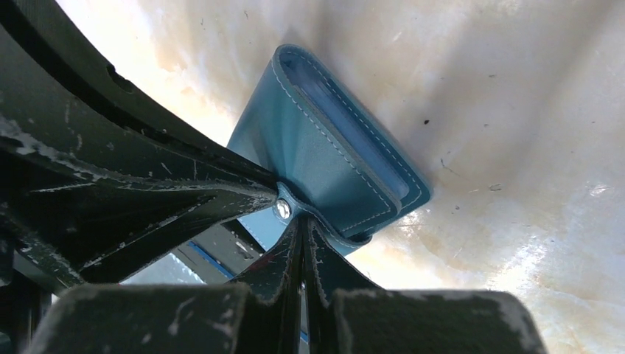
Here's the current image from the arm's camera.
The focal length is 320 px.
the wallet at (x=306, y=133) separation from fingertips: 5 cm
